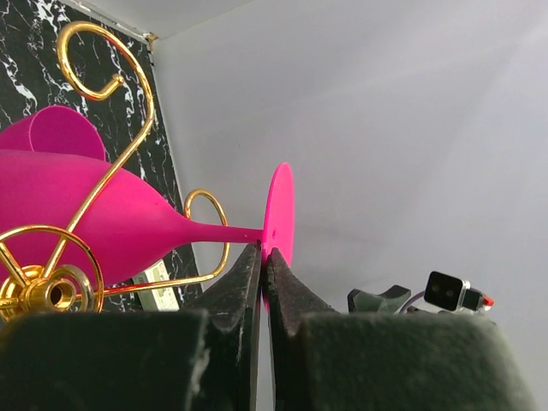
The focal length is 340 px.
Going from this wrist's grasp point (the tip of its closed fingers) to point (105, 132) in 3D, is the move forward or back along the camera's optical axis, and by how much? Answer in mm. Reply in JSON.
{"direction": "forward", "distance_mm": 448}

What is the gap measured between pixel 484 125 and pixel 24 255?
671 mm

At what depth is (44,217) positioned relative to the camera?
14.8 cm

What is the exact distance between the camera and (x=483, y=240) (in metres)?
0.600

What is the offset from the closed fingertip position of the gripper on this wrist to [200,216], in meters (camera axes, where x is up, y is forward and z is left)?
(-0.002, 0.664, 0.160)

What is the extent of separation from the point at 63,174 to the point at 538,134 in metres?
0.682

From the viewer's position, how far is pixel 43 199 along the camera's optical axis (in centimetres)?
15.1

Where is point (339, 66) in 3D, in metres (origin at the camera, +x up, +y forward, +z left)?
(0.281, 0.663, -0.143)

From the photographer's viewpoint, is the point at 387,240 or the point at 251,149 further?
the point at 251,149

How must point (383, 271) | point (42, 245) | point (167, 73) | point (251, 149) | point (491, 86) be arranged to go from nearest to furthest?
point (42, 245) → point (491, 86) → point (383, 271) → point (251, 149) → point (167, 73)

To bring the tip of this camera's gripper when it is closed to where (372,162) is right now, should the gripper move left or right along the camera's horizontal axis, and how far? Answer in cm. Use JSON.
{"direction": "right", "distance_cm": 20.6}

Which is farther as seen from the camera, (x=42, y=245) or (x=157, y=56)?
(x=157, y=56)

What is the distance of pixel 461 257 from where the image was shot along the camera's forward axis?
61.7 centimetres

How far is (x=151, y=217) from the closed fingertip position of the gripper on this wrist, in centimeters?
6.0

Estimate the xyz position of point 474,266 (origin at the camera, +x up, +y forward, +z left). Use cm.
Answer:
(-10.9, 61.1, -38.1)

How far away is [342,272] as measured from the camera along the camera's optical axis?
27.64 inches

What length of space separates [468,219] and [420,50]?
32.0 centimetres

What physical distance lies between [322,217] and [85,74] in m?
0.516

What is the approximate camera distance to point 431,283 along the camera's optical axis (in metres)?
0.421

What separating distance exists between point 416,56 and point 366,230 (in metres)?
0.338

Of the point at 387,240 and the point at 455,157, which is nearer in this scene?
the point at 455,157

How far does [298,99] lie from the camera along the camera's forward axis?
699mm

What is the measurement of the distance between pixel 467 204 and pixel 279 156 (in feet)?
1.224

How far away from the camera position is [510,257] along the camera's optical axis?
58.9cm

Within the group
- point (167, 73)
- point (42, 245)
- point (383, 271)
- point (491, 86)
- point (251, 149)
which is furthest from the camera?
point (167, 73)

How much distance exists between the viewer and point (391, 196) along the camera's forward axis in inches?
25.57

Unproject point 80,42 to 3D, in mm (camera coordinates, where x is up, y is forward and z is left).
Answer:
(290, 580, 329)
